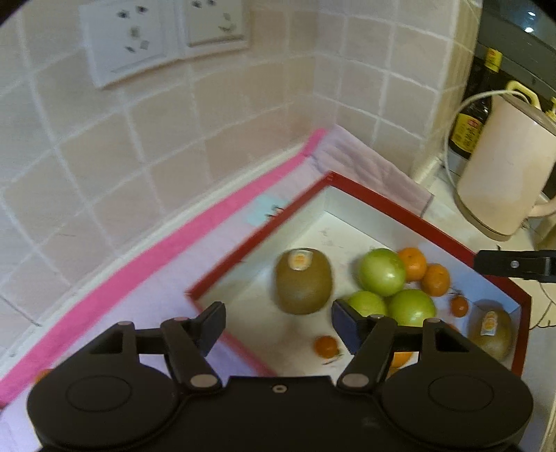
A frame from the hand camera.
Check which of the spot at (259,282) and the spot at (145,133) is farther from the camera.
spot at (259,282)
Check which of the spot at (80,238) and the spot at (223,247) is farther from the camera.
spot at (223,247)
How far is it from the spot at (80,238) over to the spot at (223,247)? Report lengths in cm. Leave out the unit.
16.9
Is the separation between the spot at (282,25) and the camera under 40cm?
yes
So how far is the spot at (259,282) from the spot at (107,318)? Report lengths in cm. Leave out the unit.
18.3
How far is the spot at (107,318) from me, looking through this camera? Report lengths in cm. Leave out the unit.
23.9
